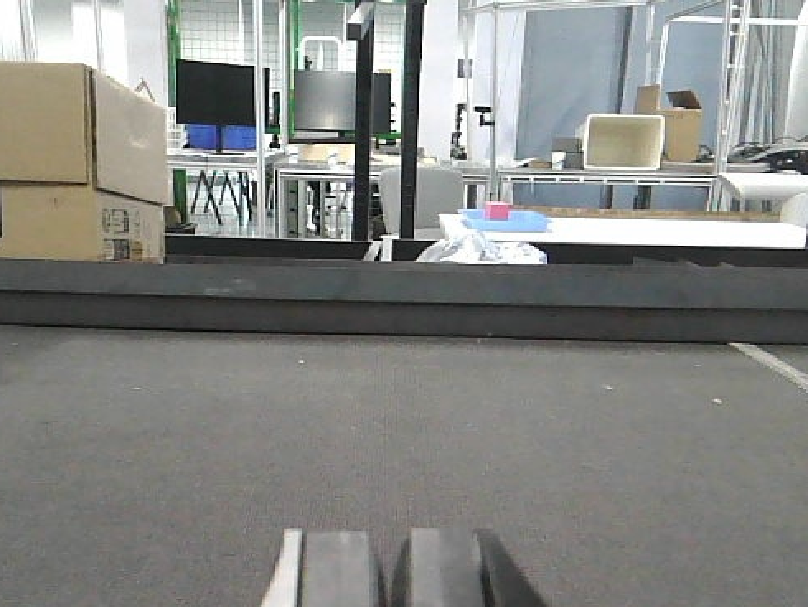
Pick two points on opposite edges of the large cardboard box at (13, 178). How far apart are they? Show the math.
Actual size ≈ 20.9 cm
Opposite edges: (11, 257), (16, 64)
Size in the image = sqrt((16 - 11)^2 + (257 - 64)^2) = 193 px
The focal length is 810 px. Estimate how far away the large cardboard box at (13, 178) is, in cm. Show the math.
Distance from the camera = focal length * actual size / size in the image = 810 * 20.9 / 193 = 87.7 cm
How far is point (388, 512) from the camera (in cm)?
51.5
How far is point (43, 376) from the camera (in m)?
0.76
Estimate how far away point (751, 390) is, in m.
0.76
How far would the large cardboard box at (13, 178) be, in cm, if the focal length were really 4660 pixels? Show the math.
Distance from the camera = focal length * actual size / size in the image = 4660 * 20.9 / 193 = 504.6 cm
